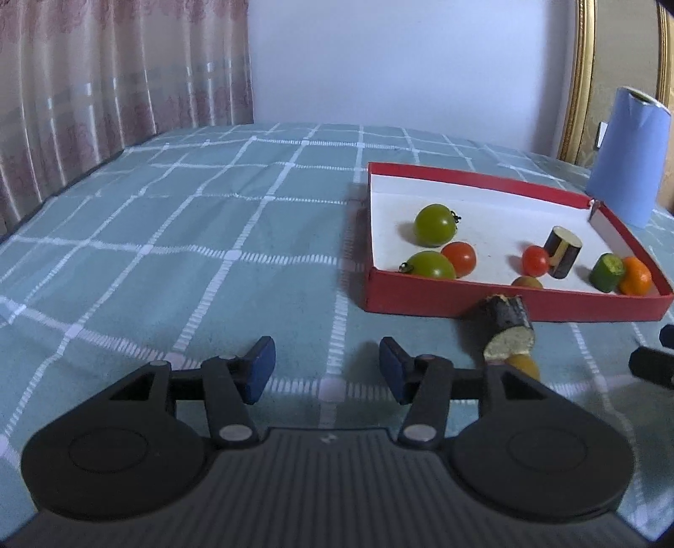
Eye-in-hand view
Give me the direct distance from pixel (310,420) to pixel (302,476).
A: 0.094 m
B: 0.023 m
C: 0.046 m
A
Compute the norm of the vector from pixel (91,118) to pixel (341,76).
A: 0.449 m
B: 0.862 m
B
From the camera's point of view, how much farther is pixel (341,76) than pixel (571,98)?
A: 0.180 m
B: 0.731 m
C: 0.363 m
C
